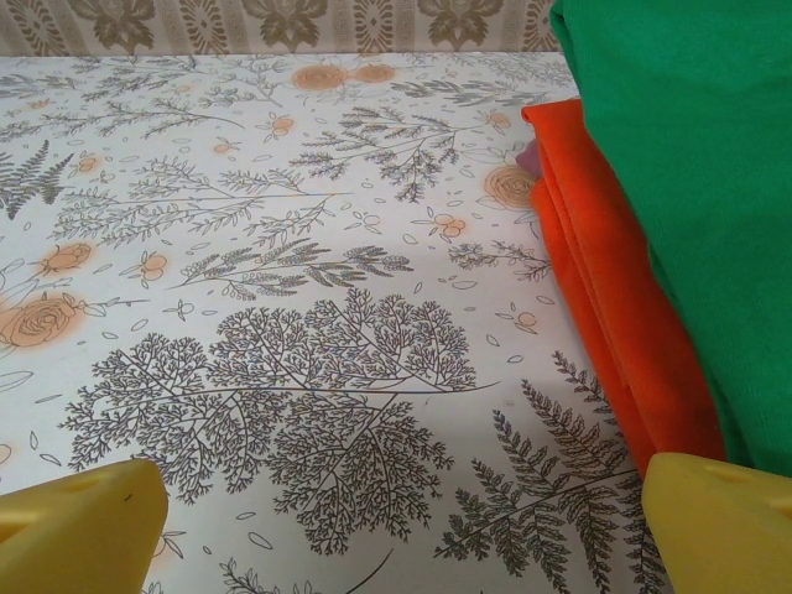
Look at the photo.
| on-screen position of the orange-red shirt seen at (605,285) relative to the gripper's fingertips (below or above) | above |
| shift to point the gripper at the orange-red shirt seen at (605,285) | right by 0.067 m; up by 0.009 m |
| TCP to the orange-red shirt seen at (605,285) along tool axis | 0.074 m |
